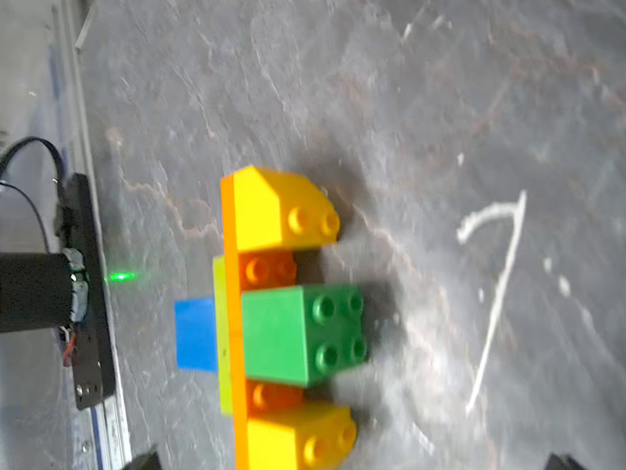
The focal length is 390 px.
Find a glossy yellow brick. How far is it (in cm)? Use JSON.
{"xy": [299, 442], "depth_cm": 14.2}
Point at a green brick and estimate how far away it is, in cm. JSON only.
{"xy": [303, 335], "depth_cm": 13.8}
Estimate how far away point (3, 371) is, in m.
0.614
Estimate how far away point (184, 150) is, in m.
0.259
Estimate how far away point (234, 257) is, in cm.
16.5
